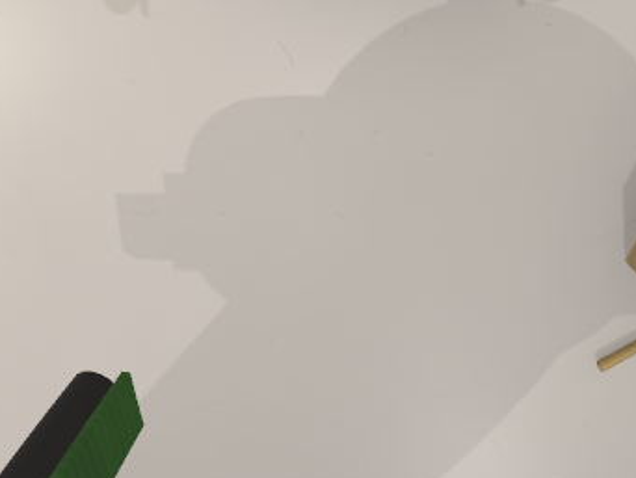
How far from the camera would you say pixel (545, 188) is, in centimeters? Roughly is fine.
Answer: 16 cm
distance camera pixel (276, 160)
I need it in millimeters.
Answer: 172 mm
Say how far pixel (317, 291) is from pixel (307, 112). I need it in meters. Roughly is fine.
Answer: 0.06 m
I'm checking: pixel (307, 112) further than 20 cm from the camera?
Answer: no
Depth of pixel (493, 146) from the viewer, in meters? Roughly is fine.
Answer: 0.16 m
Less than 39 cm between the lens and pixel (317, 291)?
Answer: yes
